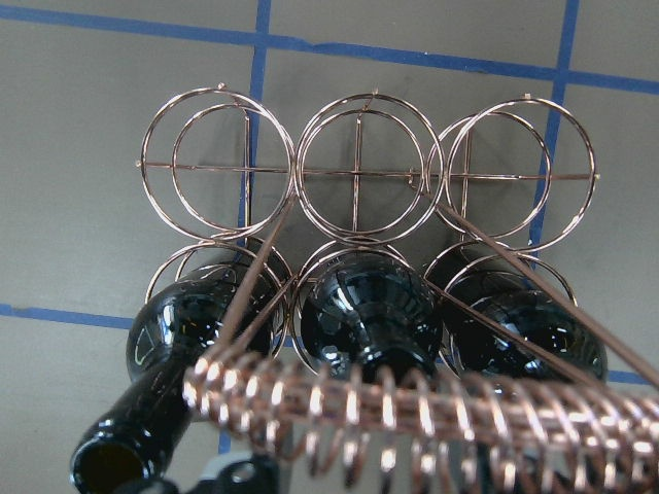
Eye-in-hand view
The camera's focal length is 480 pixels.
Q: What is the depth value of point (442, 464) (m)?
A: I'd estimate 0.104 metres.
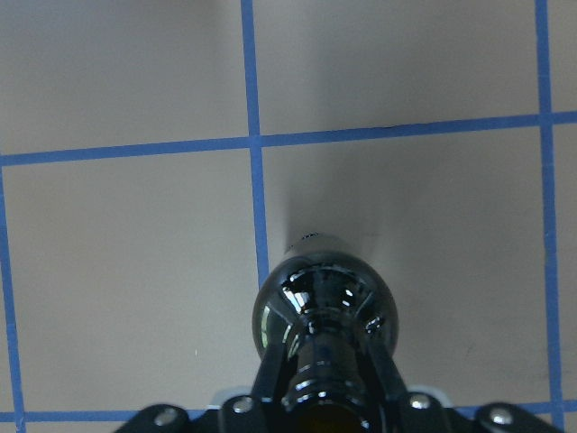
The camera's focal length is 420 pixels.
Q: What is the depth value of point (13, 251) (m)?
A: I'd estimate 0.375 metres.
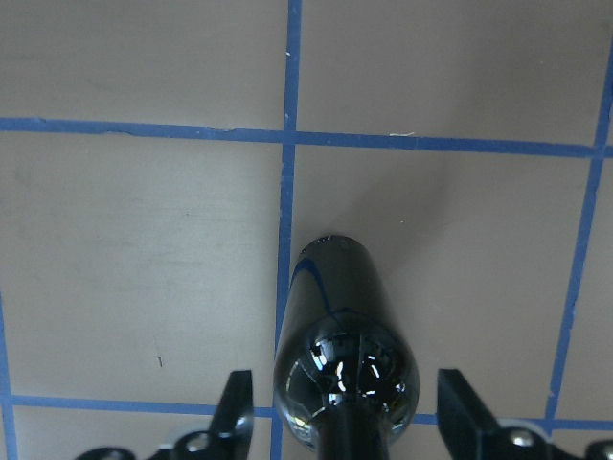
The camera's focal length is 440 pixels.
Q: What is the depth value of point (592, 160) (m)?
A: I'd estimate 0.362 metres.
